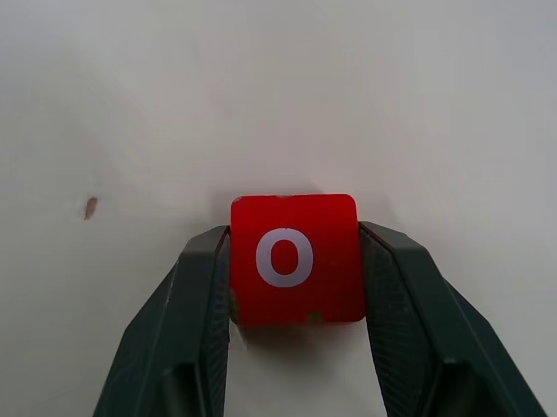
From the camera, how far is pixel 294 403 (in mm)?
95

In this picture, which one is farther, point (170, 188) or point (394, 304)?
point (170, 188)

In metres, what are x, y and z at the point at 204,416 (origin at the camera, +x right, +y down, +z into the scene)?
(-0.012, 0.034, 0.065)

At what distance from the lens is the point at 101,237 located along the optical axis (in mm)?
106

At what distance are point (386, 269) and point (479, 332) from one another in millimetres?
20

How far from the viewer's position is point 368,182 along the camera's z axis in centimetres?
11.5

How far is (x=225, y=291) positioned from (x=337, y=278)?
26mm

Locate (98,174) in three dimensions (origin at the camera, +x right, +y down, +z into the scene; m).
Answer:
(-0.051, -0.010, 0.110)

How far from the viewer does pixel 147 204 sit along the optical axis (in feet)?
0.357

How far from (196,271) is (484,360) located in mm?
49

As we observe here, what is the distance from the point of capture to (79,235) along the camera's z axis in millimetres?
106

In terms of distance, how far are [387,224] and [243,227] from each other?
4.3 cm

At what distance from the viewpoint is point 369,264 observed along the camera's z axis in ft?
0.291

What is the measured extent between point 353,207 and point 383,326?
0.029 m

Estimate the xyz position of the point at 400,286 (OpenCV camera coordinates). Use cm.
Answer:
(2.1, 1.4, 6.9)

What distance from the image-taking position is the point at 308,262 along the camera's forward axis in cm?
9.3

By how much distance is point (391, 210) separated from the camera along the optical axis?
0.113 m

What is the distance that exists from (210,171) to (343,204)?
0.131 ft

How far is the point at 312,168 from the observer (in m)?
0.115
